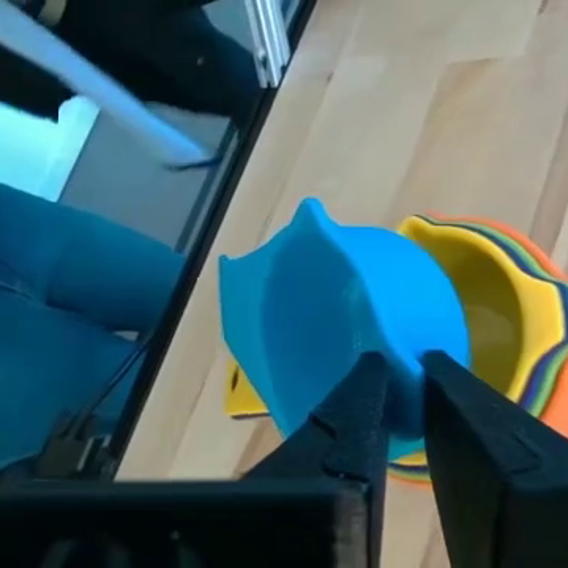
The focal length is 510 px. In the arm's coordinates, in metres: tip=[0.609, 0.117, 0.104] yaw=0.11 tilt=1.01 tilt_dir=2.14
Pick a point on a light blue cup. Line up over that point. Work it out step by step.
Light blue cup: pixel (335, 322)
Spot straight below the gripper: (408, 372)
Offset right in the image ~ -0.014 m
Offset up in the image ~ 0.013 m
Image right, in the arm's axes = (cos(yaw), sin(yaw)) = (cos(0.11), sin(0.11)) = (0.994, 0.110)
Image up, in the arm's axes = (-sin(yaw), cos(yaw)) = (-0.110, 0.994)
Move = offset right * image right + offset up * image up = -0.014 * (0.994, 0.110) + 0.013 * (-0.110, 0.994) = (-0.015, 0.011) m
New position = tip + move = (0.609, 0.117) + (-0.015, 0.011) = (0.594, 0.128) m
Length of the move = sqrt((-0.015)**2 + 0.011**2) = 0.019 m
Lined up to begin with (within 0.02 m)? 0.019 < 0.02, so yes
